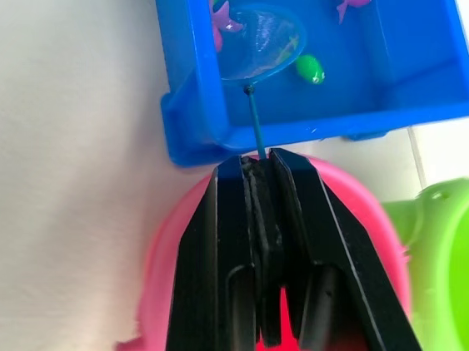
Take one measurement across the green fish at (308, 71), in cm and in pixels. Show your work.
True size ≈ 1.7 cm
Edges: (302, 78), (318, 61)
Size in pixels = √((318 - 302)² + (78 - 61)²) = 23 px
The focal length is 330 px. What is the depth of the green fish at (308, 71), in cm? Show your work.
Distance from the camera = focal length · true size / size in pixels = 330 · 1.7 / 23 = 24.4 cm
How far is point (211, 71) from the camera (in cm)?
14.9
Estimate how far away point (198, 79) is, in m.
0.148
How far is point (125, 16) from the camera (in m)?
0.210
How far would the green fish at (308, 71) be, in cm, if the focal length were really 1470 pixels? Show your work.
Distance from the camera = focal length · true size / size in pixels = 1470 · 1.7 / 23 = 108.7 cm
